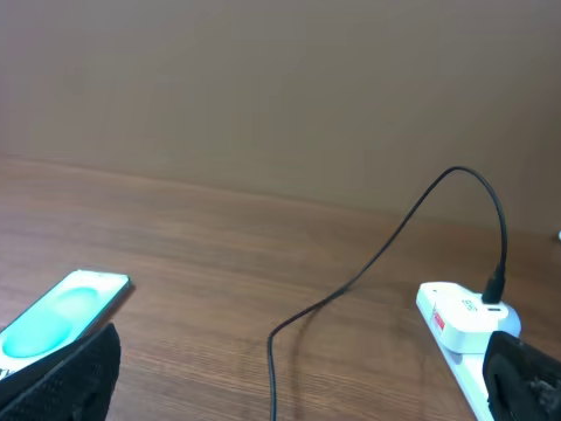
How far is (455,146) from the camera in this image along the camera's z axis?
556 mm

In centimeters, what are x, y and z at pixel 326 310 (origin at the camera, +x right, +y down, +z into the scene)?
(4.9, 10.4, 39.2)

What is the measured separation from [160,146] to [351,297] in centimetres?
43.6

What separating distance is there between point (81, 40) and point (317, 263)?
523 mm

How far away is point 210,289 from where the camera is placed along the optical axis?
415mm

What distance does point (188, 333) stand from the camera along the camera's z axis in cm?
35.4

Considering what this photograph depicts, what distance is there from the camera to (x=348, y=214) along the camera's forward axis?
1.986 feet

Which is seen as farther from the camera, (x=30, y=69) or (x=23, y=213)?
(x=30, y=69)

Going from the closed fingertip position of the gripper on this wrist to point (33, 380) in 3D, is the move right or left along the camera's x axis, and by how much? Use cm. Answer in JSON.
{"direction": "left", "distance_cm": 4.9}

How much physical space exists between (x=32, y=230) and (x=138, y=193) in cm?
16.1

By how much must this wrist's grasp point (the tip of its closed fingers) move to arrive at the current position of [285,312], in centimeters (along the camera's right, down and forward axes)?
(0.1, 6.9, 29.1)

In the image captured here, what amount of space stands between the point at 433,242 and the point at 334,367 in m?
0.288

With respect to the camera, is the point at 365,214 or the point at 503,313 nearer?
the point at 503,313

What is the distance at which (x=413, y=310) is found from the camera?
39.9 centimetres

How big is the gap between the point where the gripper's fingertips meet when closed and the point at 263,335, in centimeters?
27.5

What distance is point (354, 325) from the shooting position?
14.71 inches

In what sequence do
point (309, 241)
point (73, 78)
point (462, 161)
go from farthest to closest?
point (73, 78) → point (462, 161) → point (309, 241)

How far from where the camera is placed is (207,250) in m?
0.484

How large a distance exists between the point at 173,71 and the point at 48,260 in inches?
13.21

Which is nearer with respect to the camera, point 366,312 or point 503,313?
point 503,313

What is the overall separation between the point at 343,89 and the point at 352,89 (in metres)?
0.014

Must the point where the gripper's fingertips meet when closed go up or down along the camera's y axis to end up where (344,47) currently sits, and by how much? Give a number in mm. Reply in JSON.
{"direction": "up", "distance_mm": 268}

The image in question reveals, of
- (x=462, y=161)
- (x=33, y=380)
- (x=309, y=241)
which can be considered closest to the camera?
(x=33, y=380)

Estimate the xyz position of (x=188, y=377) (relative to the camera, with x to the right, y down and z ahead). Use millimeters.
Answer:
(-73, 134, 310)

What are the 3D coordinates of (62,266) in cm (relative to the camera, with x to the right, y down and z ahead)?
(-24.3, 6.2, 43.7)

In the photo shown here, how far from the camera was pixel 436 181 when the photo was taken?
56.5cm

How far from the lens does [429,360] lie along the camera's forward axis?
1.098ft
